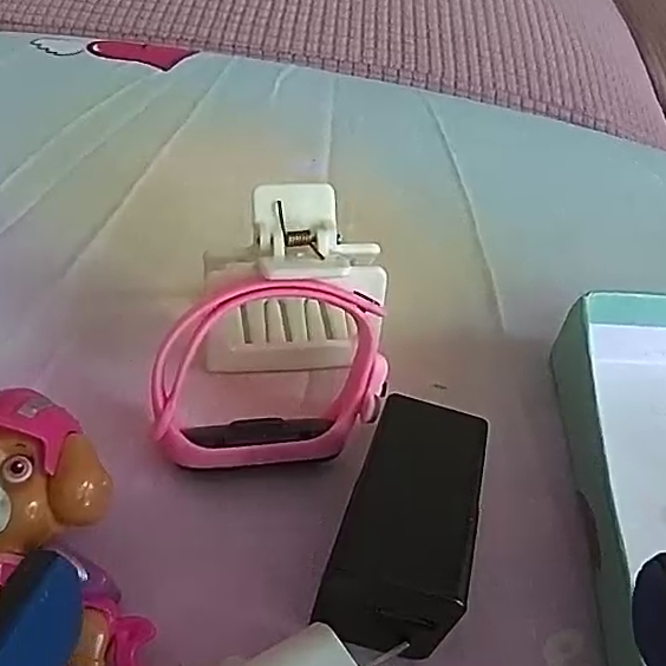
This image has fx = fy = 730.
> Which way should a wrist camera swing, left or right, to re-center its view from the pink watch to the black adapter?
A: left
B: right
B
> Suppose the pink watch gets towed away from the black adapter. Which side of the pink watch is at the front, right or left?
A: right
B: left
B
